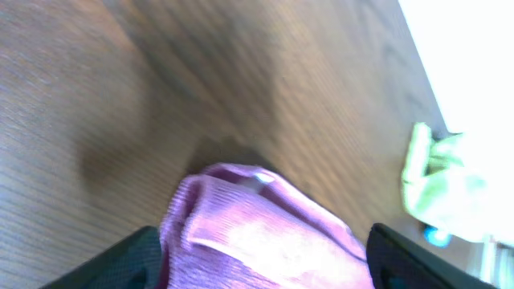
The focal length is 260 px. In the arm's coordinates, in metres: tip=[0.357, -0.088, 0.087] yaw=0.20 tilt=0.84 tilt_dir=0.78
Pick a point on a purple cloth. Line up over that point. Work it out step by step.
Purple cloth: pixel (250, 237)
Spot straight below the gripper: (154, 192)
Error right in the image ≈ 0.057 m
Error up in the image ≈ -0.035 m
Image right, in the arm's axes = (cos(yaw), sin(yaw)) = (cos(0.20), sin(0.20)) = (0.980, 0.199)
Image up, in the arm's axes = (-sin(yaw), cos(yaw)) = (-0.199, 0.980)
Move = error right × image right + error up × image up = 0.057 × (0.980, 0.199) + (-0.035) × (-0.199, 0.980) = (0.063, -0.023) m
New position = tip + move = (0.357, -0.088) + (0.063, -0.023) = (0.420, -0.111) m
Distance to move = √(0.063² + (-0.023)²) = 0.067 m
Lined up to begin with (within 0.02 m)? 0.067 ≥ 0.02, so no
